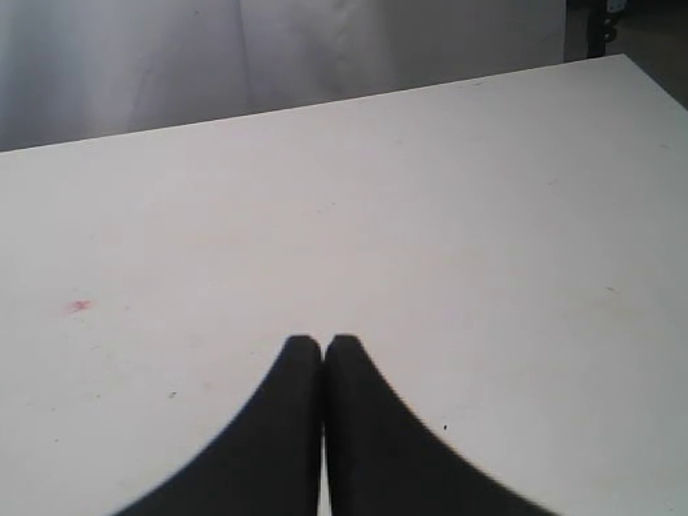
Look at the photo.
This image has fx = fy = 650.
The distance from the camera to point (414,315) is 16 inches.
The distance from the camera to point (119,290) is 19 inches.
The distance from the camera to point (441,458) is 3 inches.
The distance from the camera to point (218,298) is 18 inches.
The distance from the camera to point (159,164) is 25 inches.
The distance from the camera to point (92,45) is 34 inches.
